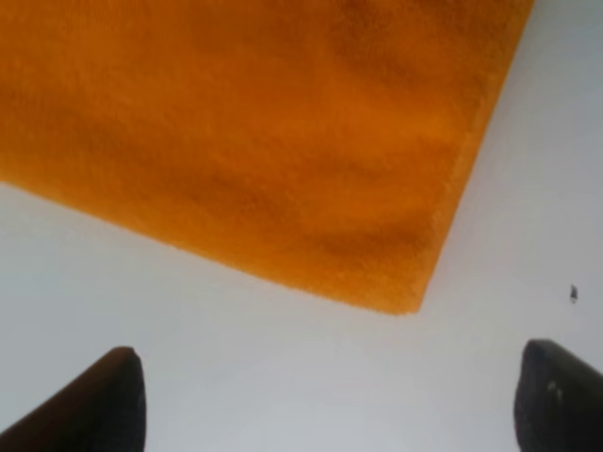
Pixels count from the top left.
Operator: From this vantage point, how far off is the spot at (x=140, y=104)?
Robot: 21.2 cm.
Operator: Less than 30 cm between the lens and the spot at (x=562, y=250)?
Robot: Yes.
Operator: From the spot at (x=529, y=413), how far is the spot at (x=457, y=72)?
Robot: 12.9 cm.
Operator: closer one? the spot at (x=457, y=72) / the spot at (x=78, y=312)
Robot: The spot at (x=457, y=72).
